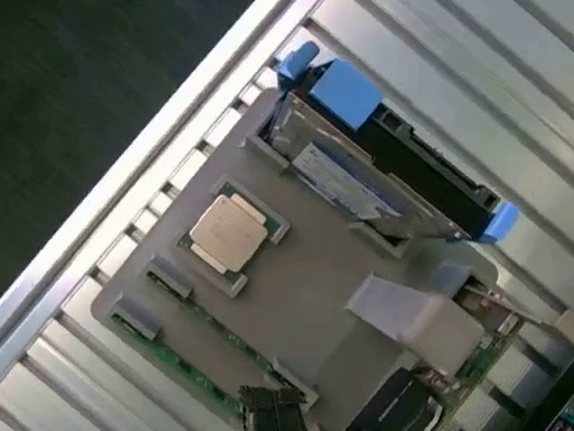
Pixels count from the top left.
Q1. quick q: pixel (72,143) farther from cam than pixel (24,348)? Reply YES or NO.
A1. YES

Q2. Compare the depth of pixel (418,59) and pixel (378,321); which is closer to the camera?
A2. pixel (378,321)

Q3. Estimate how far from the lens pixel (18,225) is.
A3. 1.146m

Q4. Please report the distance between the lens and pixel (151,412).
A4. 0.361m

